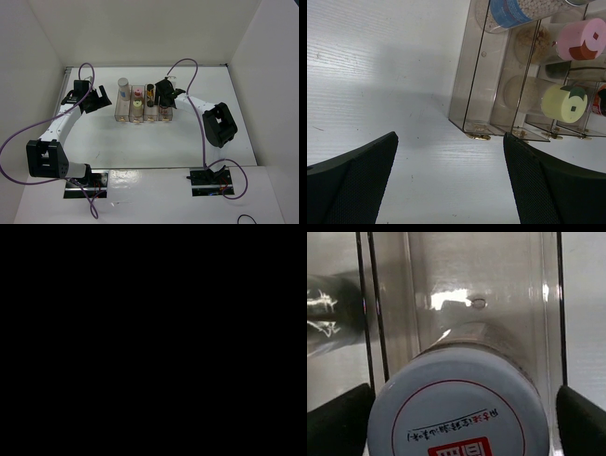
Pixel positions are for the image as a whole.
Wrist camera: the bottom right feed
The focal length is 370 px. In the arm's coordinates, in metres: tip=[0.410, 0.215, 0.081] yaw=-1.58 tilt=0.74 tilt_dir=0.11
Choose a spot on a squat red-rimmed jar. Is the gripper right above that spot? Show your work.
Squat red-rimmed jar: pixel (459, 443)
Spot straight below the gripper: (463, 393)
Offset right in the image ≈ 0.006 m
Offset up in the image ≈ -0.003 m
Image right, in the arm's axes = (cos(yaw), sin(yaw)) = (cos(-1.58), sin(-1.58)) = (-0.009, -1.000)
Image up, in the arm's axes = (-sin(yaw), cos(yaw)) = (1.000, -0.009)
Move = offset right × image right + offset up × image up = 0.006 × (-0.009, -1.000) + (-0.003) × (1.000, -0.009) = (-0.003, -0.006) m
New position = tip + move = (0.410, 0.215) + (-0.003, -0.006) = (0.407, 0.209) m
Length of the move = √((-0.003)² + (-0.006)²) = 0.007 m
Lined up (within 0.02 m)? 0.007 < 0.02, so yes
